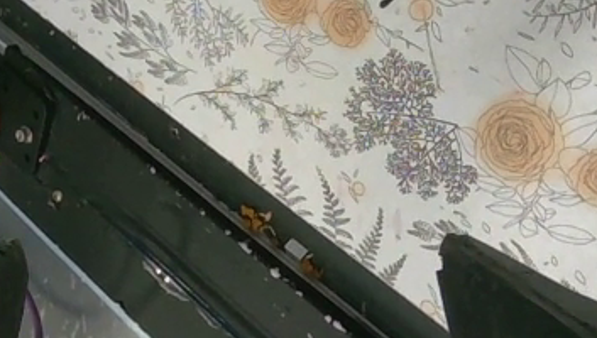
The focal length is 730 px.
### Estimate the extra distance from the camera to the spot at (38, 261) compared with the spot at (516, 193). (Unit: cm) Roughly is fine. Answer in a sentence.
The spot at (38, 261) is farther by 24 cm.

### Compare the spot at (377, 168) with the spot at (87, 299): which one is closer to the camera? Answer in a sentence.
The spot at (377, 168) is nearer.

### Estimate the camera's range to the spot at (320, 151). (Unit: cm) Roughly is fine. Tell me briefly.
41 cm.

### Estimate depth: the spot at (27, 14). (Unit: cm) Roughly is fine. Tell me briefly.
55 cm from the camera.

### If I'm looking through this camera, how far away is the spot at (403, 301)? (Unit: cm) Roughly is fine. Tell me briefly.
Depth: 42 cm.

